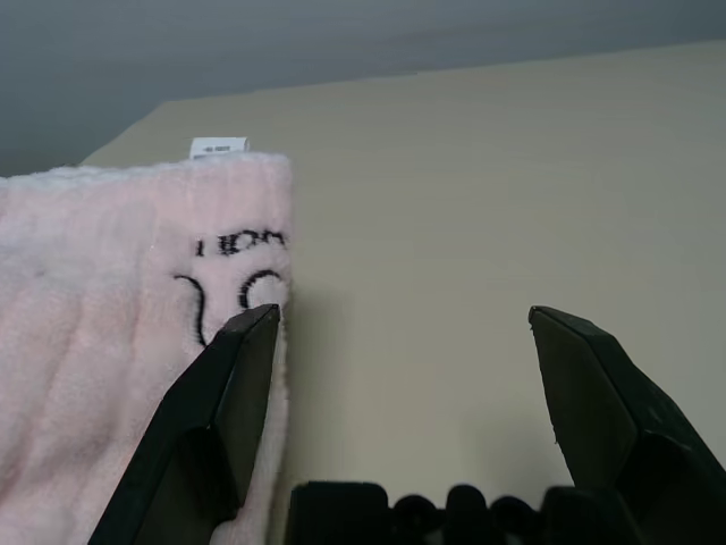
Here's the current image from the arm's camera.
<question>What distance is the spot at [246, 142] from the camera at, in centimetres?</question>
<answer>around 51.8 cm</answer>
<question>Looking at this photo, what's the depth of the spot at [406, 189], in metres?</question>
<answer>around 0.368 m</answer>
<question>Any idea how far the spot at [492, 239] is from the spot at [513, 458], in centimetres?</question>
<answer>around 16.0 cm</answer>
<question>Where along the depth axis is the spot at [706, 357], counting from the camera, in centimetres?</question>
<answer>around 18.8 cm</answer>
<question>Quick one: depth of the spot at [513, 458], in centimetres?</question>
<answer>around 15.8 cm</answer>
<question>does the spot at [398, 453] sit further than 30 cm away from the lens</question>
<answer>nope</answer>
